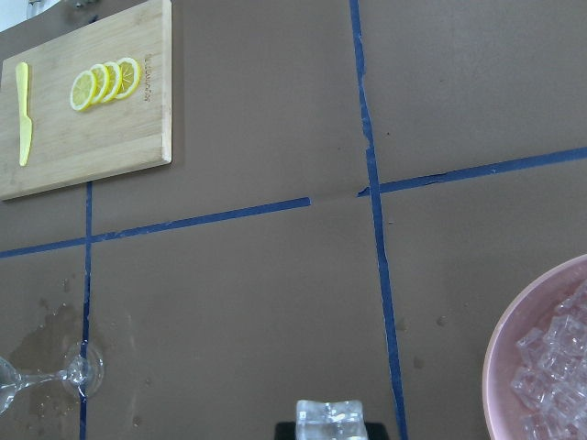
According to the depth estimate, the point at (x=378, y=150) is 44.9 cm from the camera.
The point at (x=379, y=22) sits 47.4 cm from the camera.
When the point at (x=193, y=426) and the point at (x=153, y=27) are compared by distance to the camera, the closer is the point at (x=193, y=426).
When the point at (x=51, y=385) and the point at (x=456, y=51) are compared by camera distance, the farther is the point at (x=51, y=385).
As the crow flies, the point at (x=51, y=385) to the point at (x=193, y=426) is 22.6 cm.
